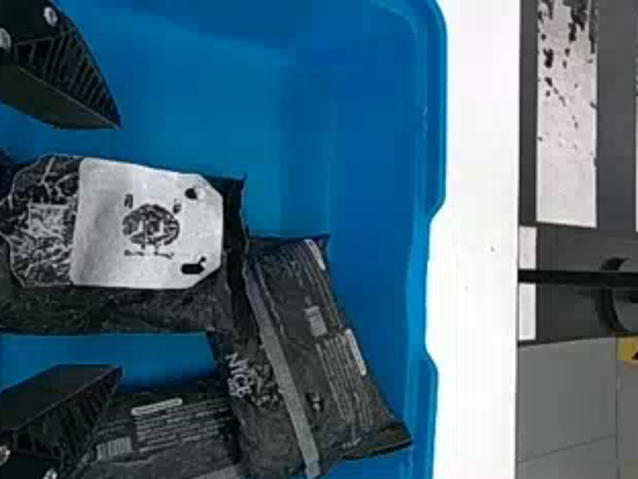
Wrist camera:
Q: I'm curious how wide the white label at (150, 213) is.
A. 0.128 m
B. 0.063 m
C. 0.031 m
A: B. 0.063 m
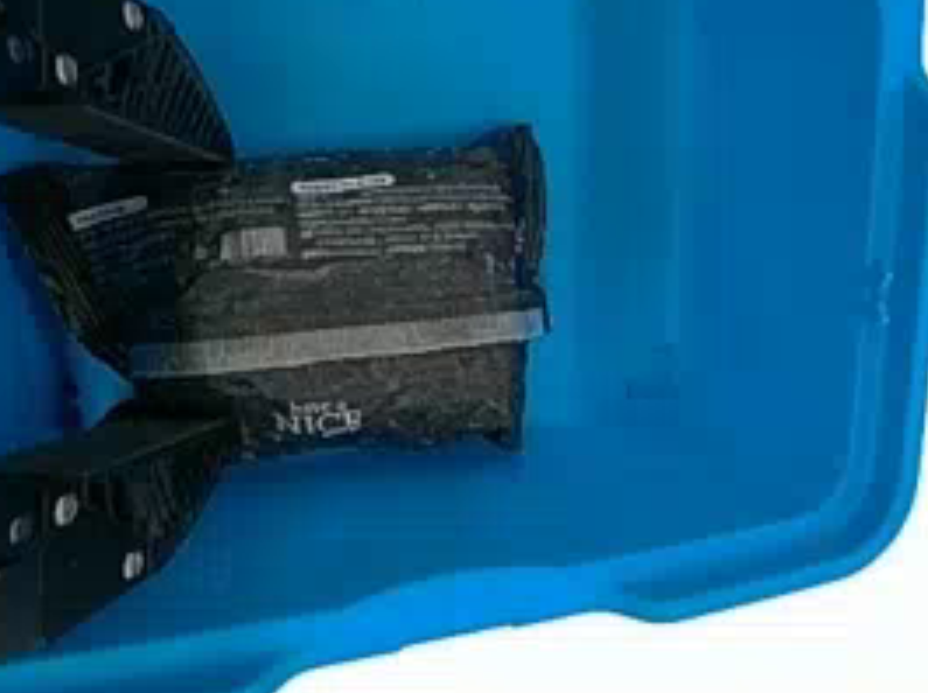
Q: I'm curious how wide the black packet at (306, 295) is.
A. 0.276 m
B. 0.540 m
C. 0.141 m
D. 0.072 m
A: D. 0.072 m
